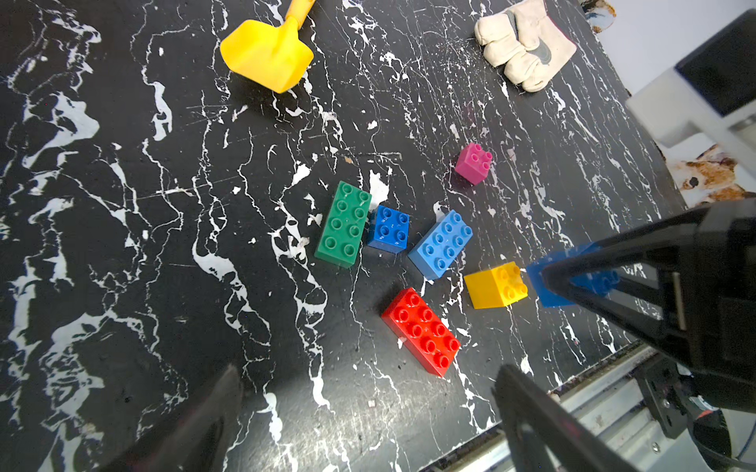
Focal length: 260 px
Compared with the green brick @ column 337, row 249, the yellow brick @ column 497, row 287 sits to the right in the photo.
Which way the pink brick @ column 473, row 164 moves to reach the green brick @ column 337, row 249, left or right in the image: left.
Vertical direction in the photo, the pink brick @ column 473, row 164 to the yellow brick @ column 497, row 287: down.
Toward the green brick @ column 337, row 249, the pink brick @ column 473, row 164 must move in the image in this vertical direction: down.
